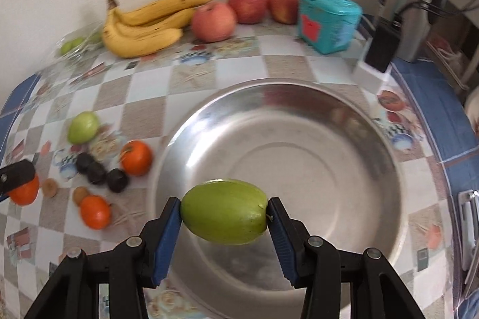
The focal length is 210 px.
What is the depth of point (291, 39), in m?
0.296
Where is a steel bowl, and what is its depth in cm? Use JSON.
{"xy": [291, 138], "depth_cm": 21.1}
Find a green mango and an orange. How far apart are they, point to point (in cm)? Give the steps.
Green mango: at (225, 212), depth: about 10.5 cm
Orange: at (135, 156), depth: about 19.3 cm
Offset in the image plane: about 9.1 cm
Depth offset = 19.3 - 10.5 = 8.8 cm
Total distance = sqrt(offset in the image plane^2 + depth offset^2) = sqrt(9.1^2 + 8.8^2) = 12.7 cm
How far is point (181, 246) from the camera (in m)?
0.161
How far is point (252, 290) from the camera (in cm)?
14.7
